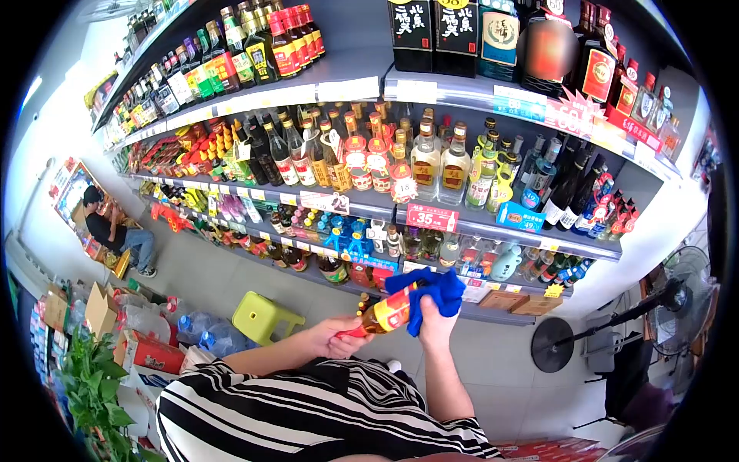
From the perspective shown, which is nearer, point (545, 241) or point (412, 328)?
point (412, 328)

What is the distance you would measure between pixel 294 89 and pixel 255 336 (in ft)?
4.223

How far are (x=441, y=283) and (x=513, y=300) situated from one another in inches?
39.22

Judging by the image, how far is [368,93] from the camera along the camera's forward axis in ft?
1.331

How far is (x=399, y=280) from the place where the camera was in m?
0.370

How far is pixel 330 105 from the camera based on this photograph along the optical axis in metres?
0.665

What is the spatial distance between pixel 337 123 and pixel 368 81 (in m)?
0.304

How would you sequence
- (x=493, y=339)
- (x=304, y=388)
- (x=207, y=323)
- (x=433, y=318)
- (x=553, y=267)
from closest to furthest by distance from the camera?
(x=304, y=388) → (x=433, y=318) → (x=553, y=267) → (x=207, y=323) → (x=493, y=339)

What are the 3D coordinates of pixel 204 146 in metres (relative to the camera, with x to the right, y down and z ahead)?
(-0.844, -0.401, 0.977)

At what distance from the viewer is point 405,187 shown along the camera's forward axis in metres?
0.642

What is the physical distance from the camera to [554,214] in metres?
0.514

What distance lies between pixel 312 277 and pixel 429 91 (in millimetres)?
1354

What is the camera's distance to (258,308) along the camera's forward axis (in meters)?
1.213

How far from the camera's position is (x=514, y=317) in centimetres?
114.2

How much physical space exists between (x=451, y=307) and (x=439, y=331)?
0.047 m

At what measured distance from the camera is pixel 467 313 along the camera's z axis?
52.64 inches

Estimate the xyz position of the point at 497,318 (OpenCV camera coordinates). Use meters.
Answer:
(0.820, 0.596, 1.227)

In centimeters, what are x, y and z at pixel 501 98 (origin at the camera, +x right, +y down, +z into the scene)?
(23.7, -22.0, 32.2)

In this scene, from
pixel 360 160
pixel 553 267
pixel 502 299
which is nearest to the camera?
pixel 360 160

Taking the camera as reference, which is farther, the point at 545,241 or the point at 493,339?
the point at 493,339

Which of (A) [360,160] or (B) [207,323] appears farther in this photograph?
(B) [207,323]

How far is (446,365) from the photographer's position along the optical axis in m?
0.334

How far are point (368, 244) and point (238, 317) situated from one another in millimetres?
908
